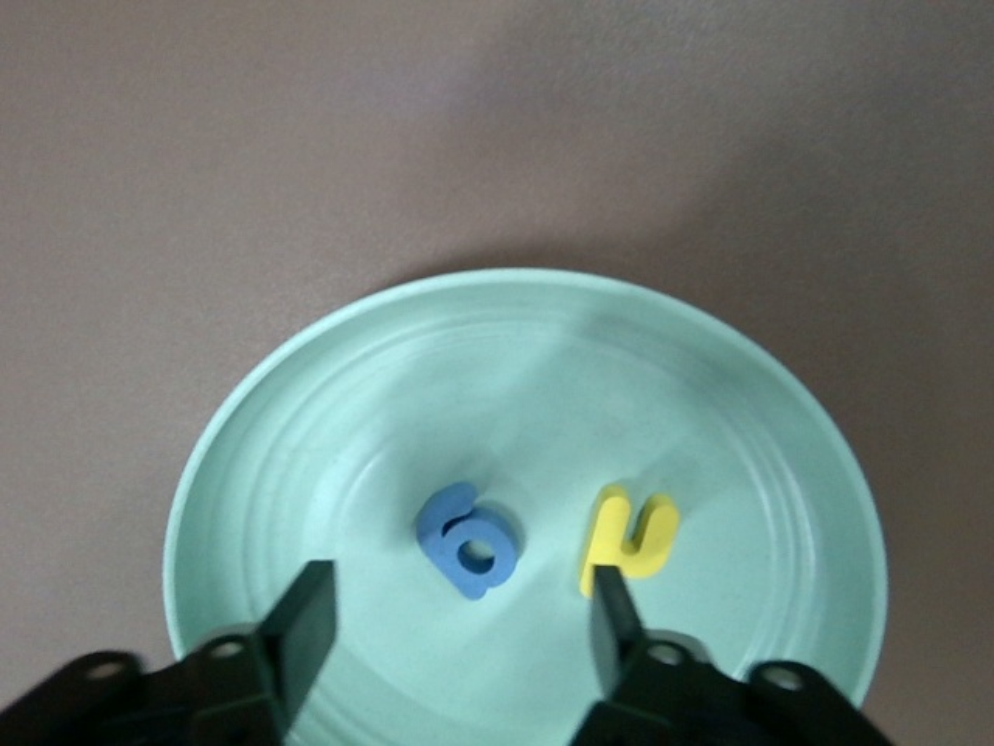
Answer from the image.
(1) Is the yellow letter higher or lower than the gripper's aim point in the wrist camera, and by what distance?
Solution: up: 1.0 cm
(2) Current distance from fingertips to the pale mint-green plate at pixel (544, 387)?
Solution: 6.4 cm
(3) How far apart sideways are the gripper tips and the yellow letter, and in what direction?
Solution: right: 5.0 cm
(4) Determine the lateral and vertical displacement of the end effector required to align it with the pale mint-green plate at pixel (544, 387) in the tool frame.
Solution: right: 2.2 cm and up: 5.9 cm
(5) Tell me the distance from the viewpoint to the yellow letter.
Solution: 17.4 cm
